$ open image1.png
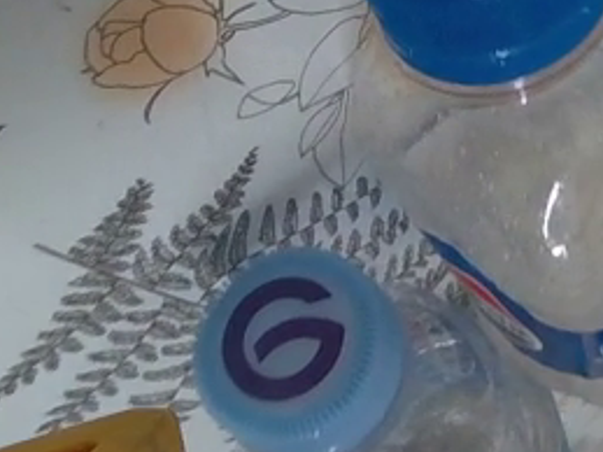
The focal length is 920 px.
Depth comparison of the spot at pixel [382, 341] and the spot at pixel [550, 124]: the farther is the spot at pixel [382, 341].
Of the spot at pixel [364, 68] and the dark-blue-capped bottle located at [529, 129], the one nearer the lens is the dark-blue-capped bottle located at [529, 129].
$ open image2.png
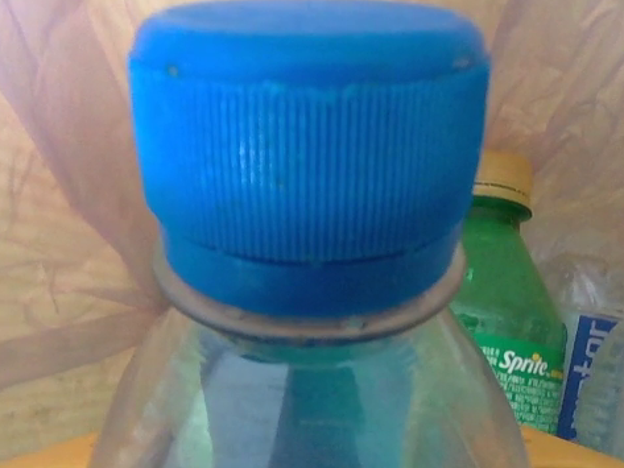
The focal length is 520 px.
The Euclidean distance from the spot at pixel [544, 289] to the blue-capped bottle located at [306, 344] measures 12.6 centimeters.
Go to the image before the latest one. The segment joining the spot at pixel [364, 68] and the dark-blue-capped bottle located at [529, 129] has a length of 3.2 centimeters.
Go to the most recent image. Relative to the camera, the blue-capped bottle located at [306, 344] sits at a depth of 6.0 centimeters.
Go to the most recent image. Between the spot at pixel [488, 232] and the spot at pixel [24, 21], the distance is 14.1 centimeters.
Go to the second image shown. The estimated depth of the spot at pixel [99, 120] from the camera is 13.3 centimeters.
